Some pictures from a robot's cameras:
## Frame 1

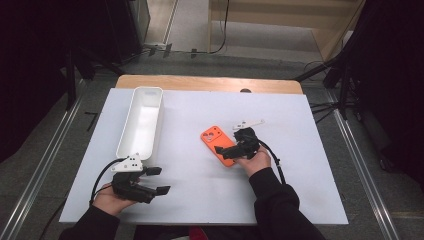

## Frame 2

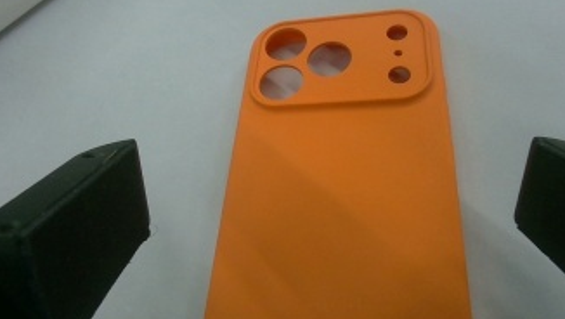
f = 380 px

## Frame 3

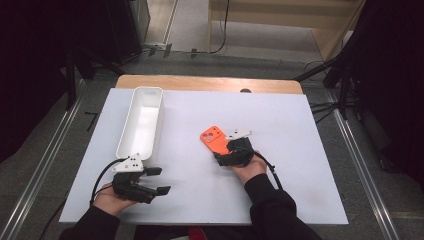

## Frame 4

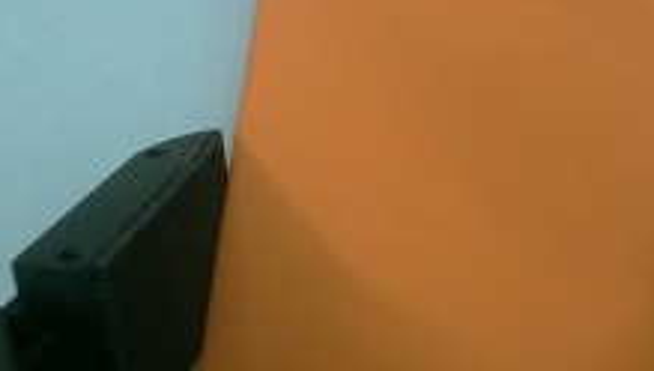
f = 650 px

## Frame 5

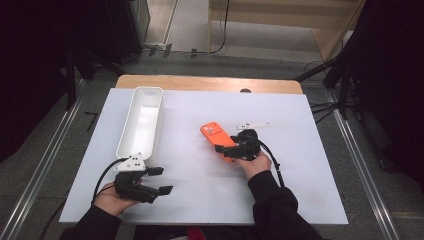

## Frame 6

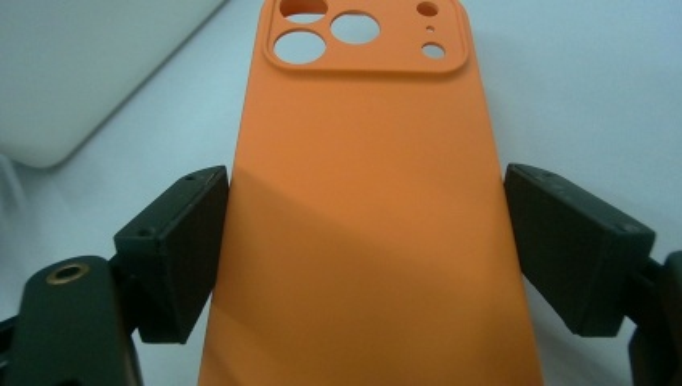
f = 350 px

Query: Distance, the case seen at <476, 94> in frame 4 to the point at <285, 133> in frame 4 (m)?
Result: The case seen at <476, 94> in frame 4 and the point at <285, 133> in frame 4 are 0.026m apart.
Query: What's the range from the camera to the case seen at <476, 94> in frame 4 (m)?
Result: The case seen at <476, 94> in frame 4 has a depth from the camera of 0.087m.
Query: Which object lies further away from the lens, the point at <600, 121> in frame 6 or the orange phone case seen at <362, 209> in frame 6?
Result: Seen from the camera, of the point at <600, 121> in frame 6 and the orange phone case seen at <362, 209> in frame 6 the further one is the point at <600, 121> in frame 6.
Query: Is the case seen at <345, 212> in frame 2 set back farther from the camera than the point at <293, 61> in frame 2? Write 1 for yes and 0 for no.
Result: 0
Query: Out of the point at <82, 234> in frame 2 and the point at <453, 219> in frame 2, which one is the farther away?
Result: Of the two, the point at <82, 234> in frame 2 and the point at <453, 219> in frame 2, the farther is the point at <453, 219> in frame 2.
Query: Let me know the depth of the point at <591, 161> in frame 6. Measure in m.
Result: The z-distance from the camera to the point at <591, 161> in frame 6 is 0.118m.
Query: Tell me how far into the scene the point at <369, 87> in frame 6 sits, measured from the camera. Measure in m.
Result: The point at <369, 87> in frame 6 has a depth from the camera of 0.097m.
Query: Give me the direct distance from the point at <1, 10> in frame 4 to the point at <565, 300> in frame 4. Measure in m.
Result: The vector from the point at <1, 10> in frame 4 to the point at <565, 300> in frame 4 has a length of 0.116m.
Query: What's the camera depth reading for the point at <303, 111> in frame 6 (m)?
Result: The distance from the camera to the point at <303, 111> in frame 6 comes out to 0.095m.
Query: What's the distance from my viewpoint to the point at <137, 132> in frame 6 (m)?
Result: In camera coordinates, the point at <137, 132> in frame 6 has a depth of 0.223m.
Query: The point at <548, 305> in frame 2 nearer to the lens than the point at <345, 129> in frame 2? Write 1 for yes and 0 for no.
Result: 1
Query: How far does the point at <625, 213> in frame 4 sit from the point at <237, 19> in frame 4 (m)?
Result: The vector from the point at <237, 19> in frame 4 to the point at <625, 213> in frame 4 has a length of 0.079m.
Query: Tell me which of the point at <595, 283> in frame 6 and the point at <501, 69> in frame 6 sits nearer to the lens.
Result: Between the point at <595, 283> in frame 6 and the point at <501, 69> in frame 6, the one closer to the camera is the point at <595, 283> in frame 6.
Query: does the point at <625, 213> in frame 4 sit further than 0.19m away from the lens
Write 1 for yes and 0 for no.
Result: 0
